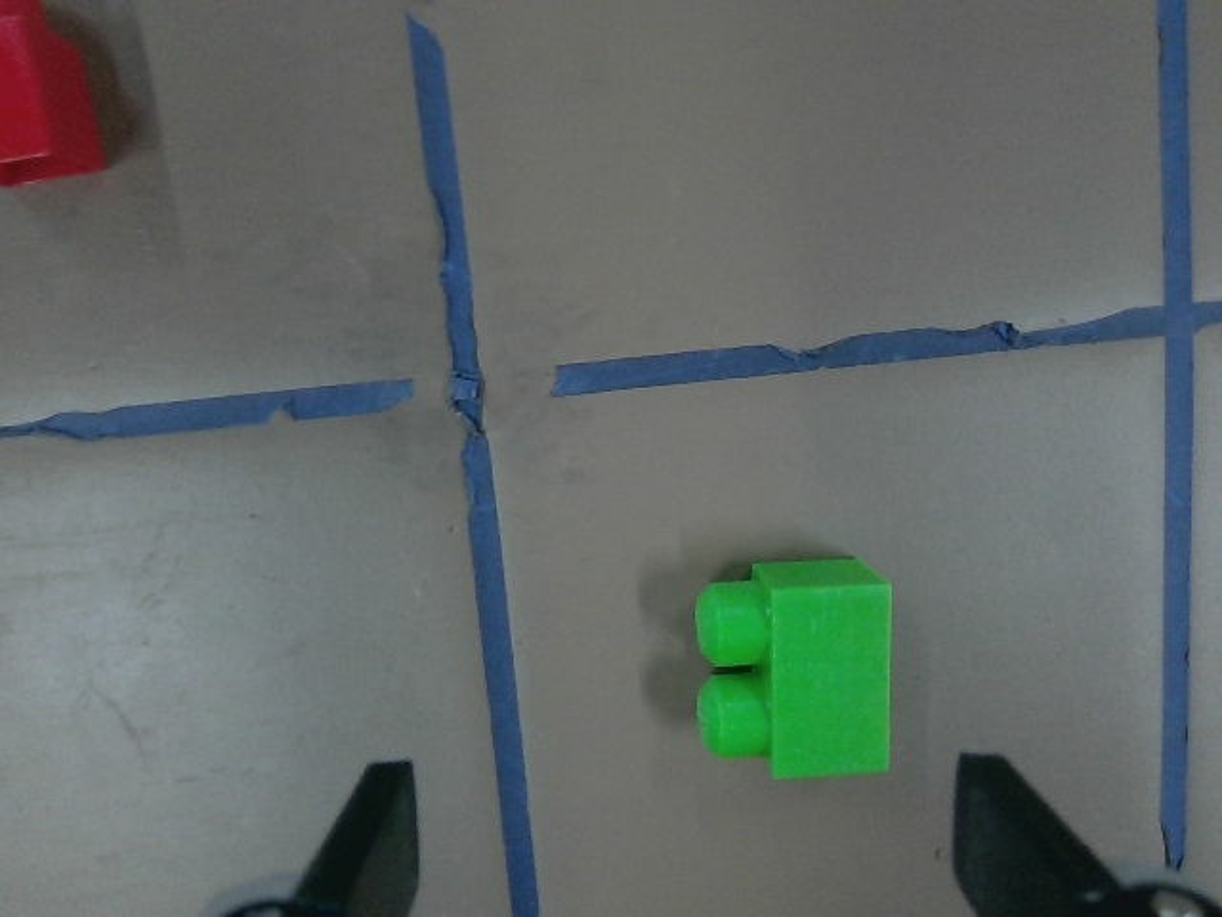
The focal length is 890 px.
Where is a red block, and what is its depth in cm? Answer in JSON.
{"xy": [48, 119], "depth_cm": 24.3}
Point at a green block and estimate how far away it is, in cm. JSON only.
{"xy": [808, 621], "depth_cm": 26.6}
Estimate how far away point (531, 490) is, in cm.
29.0
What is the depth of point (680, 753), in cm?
30.8
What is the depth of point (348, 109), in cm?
26.9
